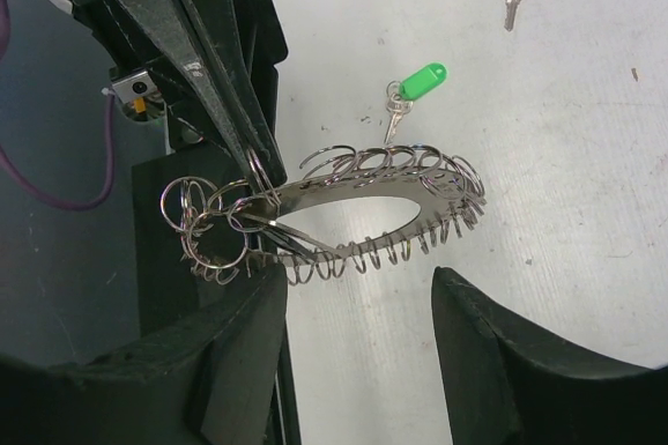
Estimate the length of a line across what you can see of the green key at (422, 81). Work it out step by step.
Actual size ≈ 4.8 cm
Edges: (401, 95), (444, 68)
Size in pixels = √((444 − 401)² + (95 − 68)²) = 51 px
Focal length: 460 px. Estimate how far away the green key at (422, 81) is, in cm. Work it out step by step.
Distance = focal length × actual size ÷ size in pixels = 460 × 4.8 ÷ 51 = 43.3 cm
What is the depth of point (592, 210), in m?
0.372
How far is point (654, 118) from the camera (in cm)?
37.4
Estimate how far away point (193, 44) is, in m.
0.151
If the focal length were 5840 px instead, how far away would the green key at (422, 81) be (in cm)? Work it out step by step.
Distance = focal length × actual size ÷ size in pixels = 5840 × 4.8 ÷ 51 = 549.6 cm
